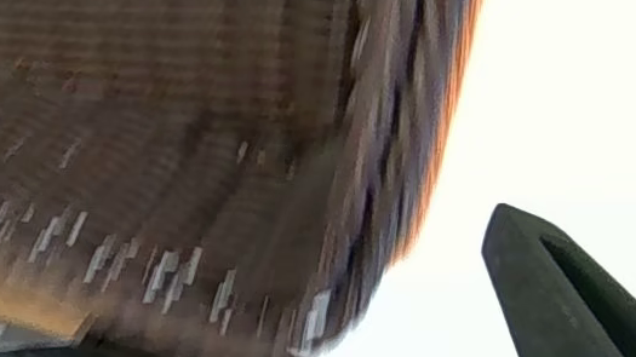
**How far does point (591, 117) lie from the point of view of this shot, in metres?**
0.367

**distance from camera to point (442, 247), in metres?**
0.398

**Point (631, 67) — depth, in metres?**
0.357

